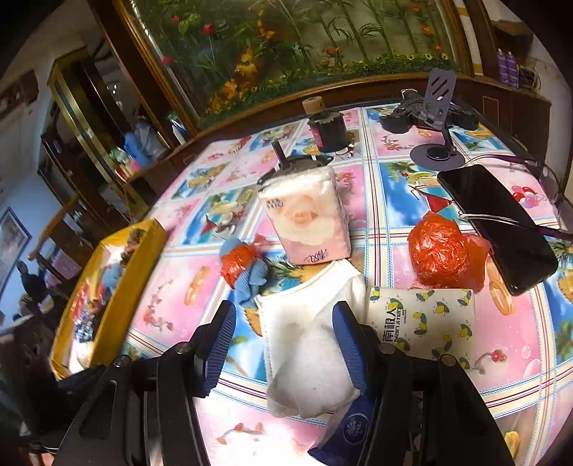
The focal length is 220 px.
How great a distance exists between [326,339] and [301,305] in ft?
0.16

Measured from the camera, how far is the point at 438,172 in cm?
19.7

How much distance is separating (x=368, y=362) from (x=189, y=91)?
1701 mm

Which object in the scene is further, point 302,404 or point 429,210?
point 429,210

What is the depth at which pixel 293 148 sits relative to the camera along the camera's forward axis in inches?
15.73

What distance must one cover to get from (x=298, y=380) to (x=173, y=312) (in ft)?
0.58

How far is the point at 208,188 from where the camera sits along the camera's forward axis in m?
0.43

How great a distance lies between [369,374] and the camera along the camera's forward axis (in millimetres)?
64

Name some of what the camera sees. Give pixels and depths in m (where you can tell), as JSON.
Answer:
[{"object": "lemon-print tissue pack", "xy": [422, 323], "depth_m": 0.105}, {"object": "purple phone stand", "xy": [437, 143], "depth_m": 0.248}, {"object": "dark blue packet", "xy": [347, 426]}, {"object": "pink tissue pack", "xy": [304, 218], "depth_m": 0.158}, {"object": "dark jar", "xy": [327, 131], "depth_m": 0.305}, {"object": "black phone", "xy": [497, 226]}]

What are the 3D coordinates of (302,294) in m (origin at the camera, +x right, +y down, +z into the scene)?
(0.016, 0.038, 0.175)

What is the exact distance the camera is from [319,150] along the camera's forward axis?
1.149 ft

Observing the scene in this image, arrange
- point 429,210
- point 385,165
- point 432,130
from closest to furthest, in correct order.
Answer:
point 429,210 < point 385,165 < point 432,130

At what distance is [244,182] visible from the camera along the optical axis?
37.2 centimetres

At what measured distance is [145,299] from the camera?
265 mm

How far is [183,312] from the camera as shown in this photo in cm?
22.0

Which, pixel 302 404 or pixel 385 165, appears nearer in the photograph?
pixel 302 404

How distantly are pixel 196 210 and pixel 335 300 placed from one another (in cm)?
32.0

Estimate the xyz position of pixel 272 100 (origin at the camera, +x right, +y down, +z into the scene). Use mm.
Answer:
(-61, -857, 1080)
